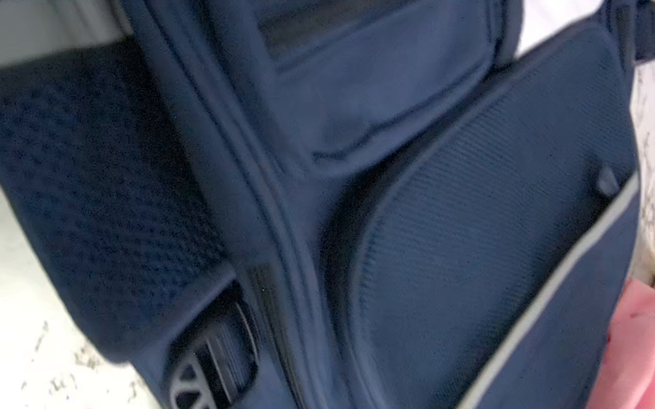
<question>Give me the direct distance from the spot at pixel <405, 138> to the spot at pixel <88, 102>. Use meters.</question>
<answer>0.090 meters</answer>
<question>If I'm looking through this camera, how far away is the spot at pixel <77, 406>? Use meters.</question>
<answer>0.127 meters</answer>
<question>the depth at the spot at pixel <405, 138>? Use meters.</question>
<answer>0.133 meters</answer>
<question>Quick one: the spot at pixel <88, 102> or the spot at pixel <607, 5>, which is farther out from the camera?</question>
<answer>The spot at pixel <607, 5></answer>
<question>Where along the depth axis is the spot at pixel <458, 129>, counting from the camera? Use meters.</question>
<answer>0.152 meters</answer>
<question>Range to the spot at pixel <592, 178>? Use meters.</question>
<answer>0.245 meters</answer>
<question>How far is the spot at pixel <125, 379> from where the picture was taken? Use meters.</question>
<answer>0.137 meters</answer>
<question>In three-dimensional space, how far apart are the spot at pixel <592, 178> and the spot at pixel <607, 5>? Use meters.</question>
<answer>0.084 meters</answer>
